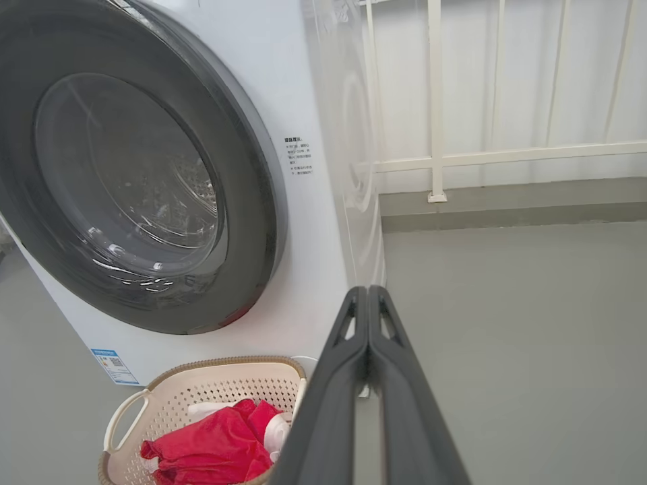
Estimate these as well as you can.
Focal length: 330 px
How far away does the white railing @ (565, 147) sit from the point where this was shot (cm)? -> 108.0
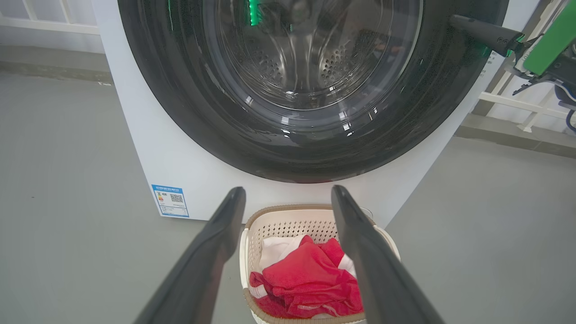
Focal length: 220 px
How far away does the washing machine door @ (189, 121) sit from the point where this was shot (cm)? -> 34.2
